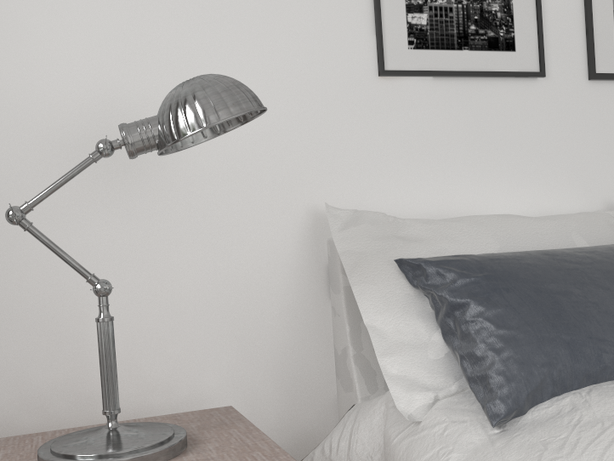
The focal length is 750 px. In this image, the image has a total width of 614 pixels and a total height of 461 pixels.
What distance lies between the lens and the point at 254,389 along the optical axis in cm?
197

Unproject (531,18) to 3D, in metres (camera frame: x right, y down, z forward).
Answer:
(0.67, -0.63, 2.27)

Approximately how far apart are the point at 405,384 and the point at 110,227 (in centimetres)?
82

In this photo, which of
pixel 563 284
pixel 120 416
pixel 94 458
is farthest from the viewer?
pixel 120 416

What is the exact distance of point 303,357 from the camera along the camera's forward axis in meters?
2.02

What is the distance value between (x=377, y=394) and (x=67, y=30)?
1180mm

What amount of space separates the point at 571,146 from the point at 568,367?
3.40ft

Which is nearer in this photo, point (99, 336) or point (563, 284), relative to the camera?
point (99, 336)

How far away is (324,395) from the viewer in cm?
203

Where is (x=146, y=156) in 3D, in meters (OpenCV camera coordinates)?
(-0.40, -0.18, 1.90)

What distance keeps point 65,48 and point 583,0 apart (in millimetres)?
1547

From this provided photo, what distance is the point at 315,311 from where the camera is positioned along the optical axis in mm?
2035

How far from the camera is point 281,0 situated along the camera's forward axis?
203cm

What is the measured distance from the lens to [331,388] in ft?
6.70

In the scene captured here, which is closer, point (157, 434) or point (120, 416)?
point (157, 434)

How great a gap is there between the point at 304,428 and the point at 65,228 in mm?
808

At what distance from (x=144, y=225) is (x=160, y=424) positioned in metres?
0.59

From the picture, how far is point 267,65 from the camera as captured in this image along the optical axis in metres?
2.01

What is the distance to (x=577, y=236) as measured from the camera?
1.97 meters

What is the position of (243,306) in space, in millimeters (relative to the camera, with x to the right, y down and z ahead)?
(-166, 200, 1971)

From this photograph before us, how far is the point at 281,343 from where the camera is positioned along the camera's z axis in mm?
1999

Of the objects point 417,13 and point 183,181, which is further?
point 417,13

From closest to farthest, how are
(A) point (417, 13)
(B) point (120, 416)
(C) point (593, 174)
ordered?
(B) point (120, 416) → (A) point (417, 13) → (C) point (593, 174)
